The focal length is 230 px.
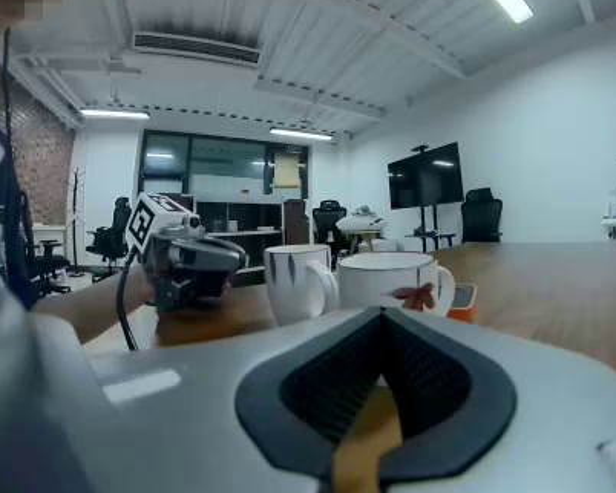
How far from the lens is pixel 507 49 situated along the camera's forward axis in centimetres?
137.2

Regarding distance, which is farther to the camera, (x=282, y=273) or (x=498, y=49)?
(x=498, y=49)

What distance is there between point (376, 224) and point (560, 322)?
110.08 inches

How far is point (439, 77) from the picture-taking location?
237.4 cm

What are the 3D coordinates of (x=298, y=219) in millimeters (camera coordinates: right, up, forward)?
(-97, 248, 2222)

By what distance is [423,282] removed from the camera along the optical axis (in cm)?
13.9

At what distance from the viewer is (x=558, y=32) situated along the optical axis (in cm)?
76.9

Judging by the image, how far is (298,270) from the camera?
25.3cm

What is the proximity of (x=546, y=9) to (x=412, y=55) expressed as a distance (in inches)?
66.98

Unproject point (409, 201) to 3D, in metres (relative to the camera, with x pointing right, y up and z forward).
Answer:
(1.364, 0.592, 2.880)

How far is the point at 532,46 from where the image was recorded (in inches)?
43.39

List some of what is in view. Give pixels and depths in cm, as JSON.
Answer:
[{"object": "striped cup", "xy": [293, 279], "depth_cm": 25.4}, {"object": "flower-printed cup", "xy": [388, 279], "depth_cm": 14.1}]

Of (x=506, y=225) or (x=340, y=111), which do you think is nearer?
(x=506, y=225)

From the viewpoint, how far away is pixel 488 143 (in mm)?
1954

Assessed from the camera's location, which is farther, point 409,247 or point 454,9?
point 409,247

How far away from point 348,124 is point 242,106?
2.12 m

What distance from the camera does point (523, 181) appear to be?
5.408ft

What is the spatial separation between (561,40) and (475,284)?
3068 millimetres
